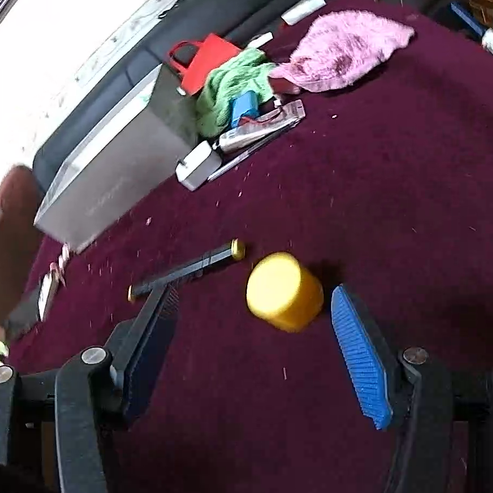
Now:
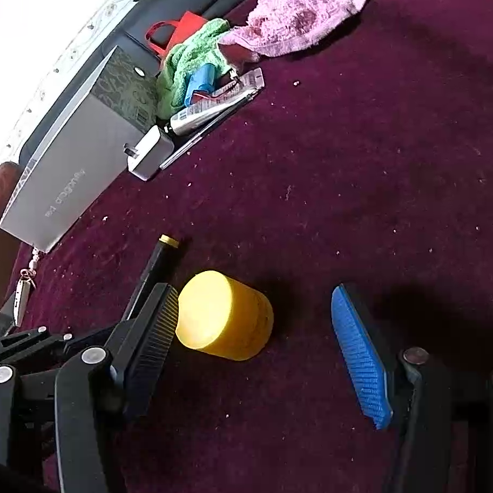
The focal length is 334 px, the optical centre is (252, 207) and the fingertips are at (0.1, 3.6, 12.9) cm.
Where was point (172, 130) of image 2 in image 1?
[220, 147]
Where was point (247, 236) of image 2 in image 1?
[293, 240]
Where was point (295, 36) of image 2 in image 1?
[335, 77]
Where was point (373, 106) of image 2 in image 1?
[398, 139]
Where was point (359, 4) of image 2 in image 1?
[387, 53]
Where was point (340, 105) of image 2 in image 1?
[370, 136]
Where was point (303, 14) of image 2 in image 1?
[342, 59]
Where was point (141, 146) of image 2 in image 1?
[191, 159]
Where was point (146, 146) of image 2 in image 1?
[196, 159]
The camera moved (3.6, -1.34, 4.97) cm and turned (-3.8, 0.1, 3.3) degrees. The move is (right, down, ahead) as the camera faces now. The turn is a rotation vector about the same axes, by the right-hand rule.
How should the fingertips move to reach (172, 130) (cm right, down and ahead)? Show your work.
Same point in image 1: (220, 147)
Lens distortion: small
With the camera's turn undone = (220, 147) rotated by (3.8, -0.1, -3.3) degrees = (215, 126)
Disparity in x = 215 - 172 = 43 px
Pixels from centre = 215 - 252 = -37 px
Depth = (focal length · move right - pixels from centre · move ahead) / disparity = (334 · 3.6 - (-37) · 4.97) / 43 = (1202.4 - (-183.89)) / 43 = 1386.29 / 43 = 32.2 cm
Right of the camera ≈ -8.0 cm
Down from the camera ≈ -7.7 cm
From the fingertips = (right, down, depth) - fingertips = (-8.0, -7.7, 32.2) - (0.1, 3.6, 12.9) = (-8.1, -11.3, 19.3) cm
If I closed now, would that point be between the fingertips? no
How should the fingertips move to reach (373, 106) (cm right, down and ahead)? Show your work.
Same point in image 1: (398, 139)
Lens distortion: too large to triangulate
Depth by eye ≈ 17.9 cm
Right of the camera ≈ 7.1 cm
Down from the camera ≈ -5.9 cm
From the fingertips = (right, down, depth) - fingertips = (7.1, -5.9, 17.9) - (0.1, 3.6, 12.9) = (7.0, -9.5, 5.0) cm
If I closed now, would that point be between the fingertips? no
